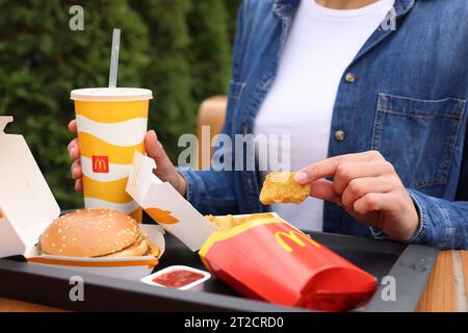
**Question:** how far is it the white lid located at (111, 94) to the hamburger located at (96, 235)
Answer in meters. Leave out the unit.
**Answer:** 0.164

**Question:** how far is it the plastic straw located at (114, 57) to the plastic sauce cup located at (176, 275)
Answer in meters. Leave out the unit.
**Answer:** 0.259

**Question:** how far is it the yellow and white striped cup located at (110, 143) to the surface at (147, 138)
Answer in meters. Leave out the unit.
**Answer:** 0.058

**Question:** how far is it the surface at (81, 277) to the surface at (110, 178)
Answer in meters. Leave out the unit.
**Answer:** 0.159

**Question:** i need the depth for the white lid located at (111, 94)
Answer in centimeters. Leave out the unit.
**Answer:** 94.8

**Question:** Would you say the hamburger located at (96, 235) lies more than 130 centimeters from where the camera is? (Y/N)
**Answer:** N.

